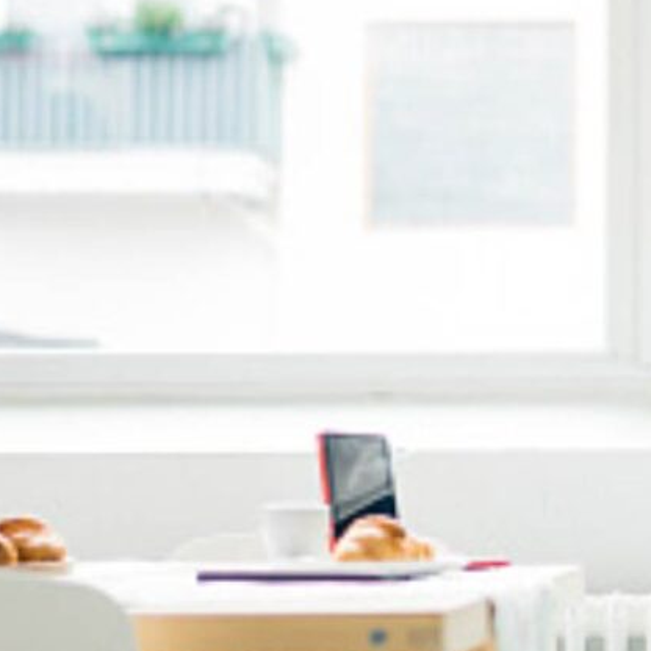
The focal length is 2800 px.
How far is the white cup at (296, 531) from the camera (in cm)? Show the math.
Opposite edges: (262, 531), (329, 531)
Real size ≈ 6.6 cm
Size in pixels = 329 - 262 = 67 px
Depth = focal length · real size / size in pixels = 2800 · 6.6 / 67 = 275.8 cm
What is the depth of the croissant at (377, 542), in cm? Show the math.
Opposite edges: (330, 550), (436, 551)
Real size ≈ 10.0 cm
Size in pixels = √((436 - 330)² + (551 - 550)²) = 106 px
Depth = focal length · real size / size in pixels = 2800 · 10.0 / 106 = 264.2 cm
